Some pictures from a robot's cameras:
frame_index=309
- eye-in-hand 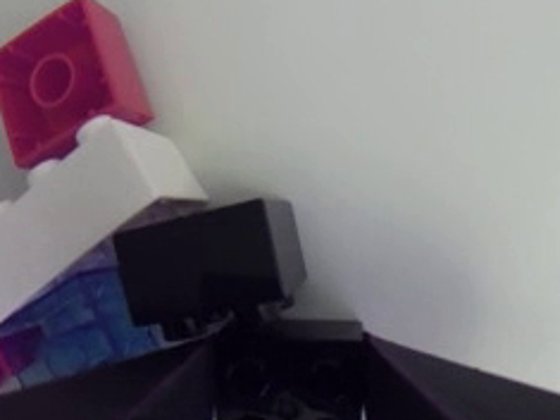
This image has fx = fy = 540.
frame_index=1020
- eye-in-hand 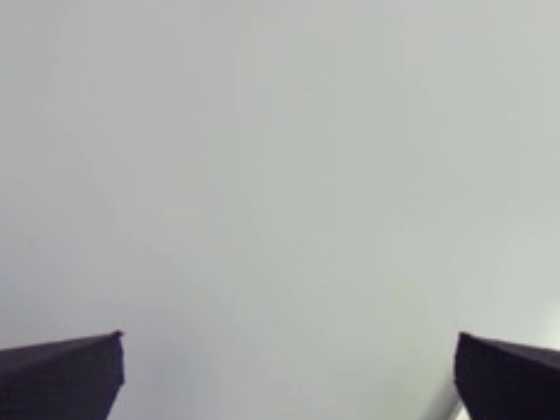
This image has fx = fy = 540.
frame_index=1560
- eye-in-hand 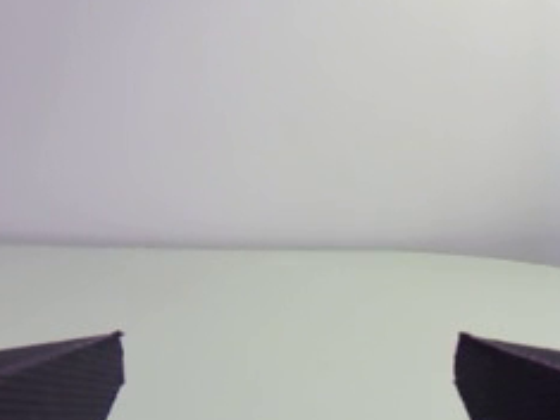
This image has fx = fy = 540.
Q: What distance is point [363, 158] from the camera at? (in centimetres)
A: 77.9 centimeters
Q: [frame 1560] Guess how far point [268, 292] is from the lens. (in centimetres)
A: 64.3 centimeters
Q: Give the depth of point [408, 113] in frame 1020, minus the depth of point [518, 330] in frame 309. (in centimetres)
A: 20.3 centimeters
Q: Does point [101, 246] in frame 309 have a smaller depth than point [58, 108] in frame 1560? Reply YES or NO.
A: YES
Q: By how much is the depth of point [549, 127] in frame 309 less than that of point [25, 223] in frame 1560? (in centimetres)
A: 69.7 centimeters
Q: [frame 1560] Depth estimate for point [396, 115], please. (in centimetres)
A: 76.2 centimeters
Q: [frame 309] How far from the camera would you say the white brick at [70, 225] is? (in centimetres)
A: 10.7 centimeters
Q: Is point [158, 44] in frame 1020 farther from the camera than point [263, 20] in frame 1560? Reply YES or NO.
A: NO
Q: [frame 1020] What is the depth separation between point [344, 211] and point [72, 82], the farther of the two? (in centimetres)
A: 5.8 centimeters
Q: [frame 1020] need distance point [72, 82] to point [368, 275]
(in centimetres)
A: 24.7 centimeters
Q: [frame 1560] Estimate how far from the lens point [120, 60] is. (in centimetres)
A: 75.0 centimeters
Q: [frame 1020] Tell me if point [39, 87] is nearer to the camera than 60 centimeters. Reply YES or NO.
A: YES
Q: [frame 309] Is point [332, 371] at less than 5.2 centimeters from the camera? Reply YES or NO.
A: NO
